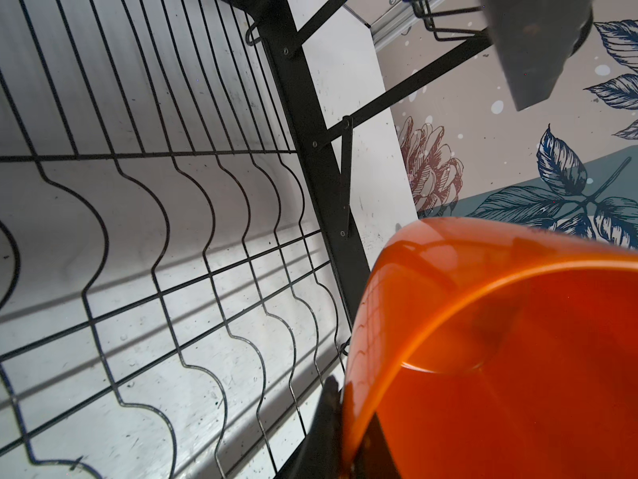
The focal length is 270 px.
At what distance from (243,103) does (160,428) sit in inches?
10.53

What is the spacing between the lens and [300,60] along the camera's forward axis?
285mm

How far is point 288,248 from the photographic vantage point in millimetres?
292

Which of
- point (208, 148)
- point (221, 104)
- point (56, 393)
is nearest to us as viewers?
point (56, 393)

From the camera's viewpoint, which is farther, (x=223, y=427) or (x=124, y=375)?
(x=223, y=427)

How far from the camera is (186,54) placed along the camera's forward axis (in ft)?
0.79

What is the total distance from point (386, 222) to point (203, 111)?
337 mm

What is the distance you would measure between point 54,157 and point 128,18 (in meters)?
0.12

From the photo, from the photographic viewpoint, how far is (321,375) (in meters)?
0.27

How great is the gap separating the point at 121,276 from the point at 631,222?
0.70 metres

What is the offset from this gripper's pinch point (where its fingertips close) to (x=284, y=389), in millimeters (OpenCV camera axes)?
(-39, 82, 163)

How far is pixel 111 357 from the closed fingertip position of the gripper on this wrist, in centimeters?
15.9

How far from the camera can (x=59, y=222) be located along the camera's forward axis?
171mm

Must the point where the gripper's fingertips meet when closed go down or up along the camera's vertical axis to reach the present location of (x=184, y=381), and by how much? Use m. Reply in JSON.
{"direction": "down", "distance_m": 0.045}

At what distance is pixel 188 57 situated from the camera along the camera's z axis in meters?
0.24

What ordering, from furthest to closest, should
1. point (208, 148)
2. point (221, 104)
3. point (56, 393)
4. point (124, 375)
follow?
point (221, 104) → point (208, 148) → point (124, 375) → point (56, 393)

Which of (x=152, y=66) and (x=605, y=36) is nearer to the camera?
(x=152, y=66)

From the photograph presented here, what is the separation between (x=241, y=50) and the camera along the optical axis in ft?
0.98

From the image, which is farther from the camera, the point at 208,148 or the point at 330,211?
the point at 330,211

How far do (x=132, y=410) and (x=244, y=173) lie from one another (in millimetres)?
187

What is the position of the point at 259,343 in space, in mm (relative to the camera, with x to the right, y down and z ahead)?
(-51, 86, 247)

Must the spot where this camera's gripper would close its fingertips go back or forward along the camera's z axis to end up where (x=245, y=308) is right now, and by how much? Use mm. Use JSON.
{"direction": "forward", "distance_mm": 141}

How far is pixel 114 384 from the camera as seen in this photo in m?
0.17

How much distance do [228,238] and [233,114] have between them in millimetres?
118

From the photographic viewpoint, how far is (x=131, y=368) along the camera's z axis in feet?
0.61

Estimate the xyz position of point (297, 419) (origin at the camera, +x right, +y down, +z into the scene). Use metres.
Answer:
(-0.019, 0.159, 0.261)

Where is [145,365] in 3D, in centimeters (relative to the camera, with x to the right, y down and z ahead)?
(-11.2, 7.7, 18.9)
